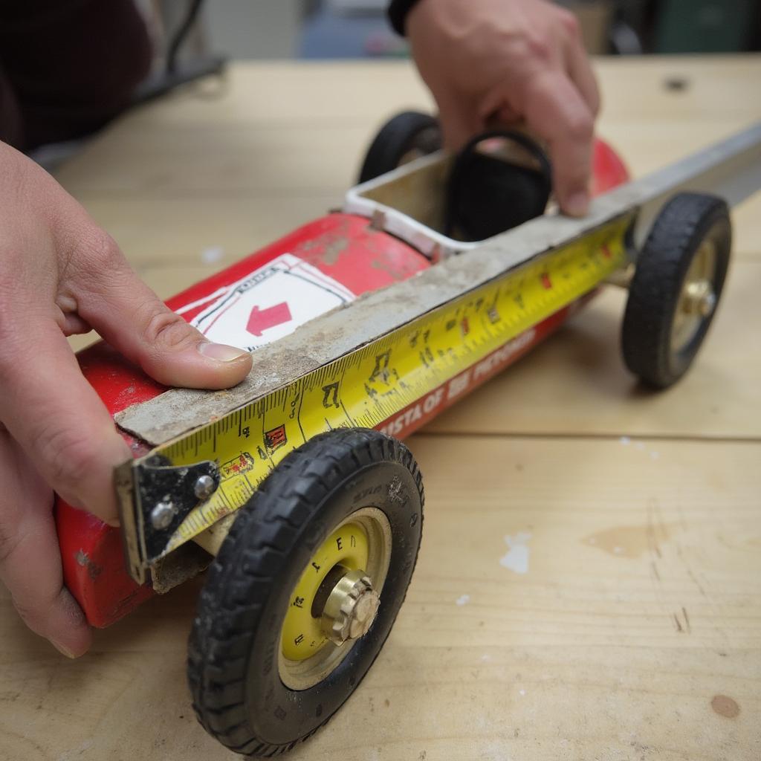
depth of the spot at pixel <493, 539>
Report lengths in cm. ~43.6 centimeters
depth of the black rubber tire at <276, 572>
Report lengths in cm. ~31.7 centimeters
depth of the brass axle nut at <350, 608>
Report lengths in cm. ~34.4 centimeters
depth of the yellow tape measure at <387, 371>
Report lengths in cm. ~39.1 centimeters
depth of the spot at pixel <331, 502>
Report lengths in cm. ~32.6 centimeters
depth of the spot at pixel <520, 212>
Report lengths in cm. ~53.0 centimeters
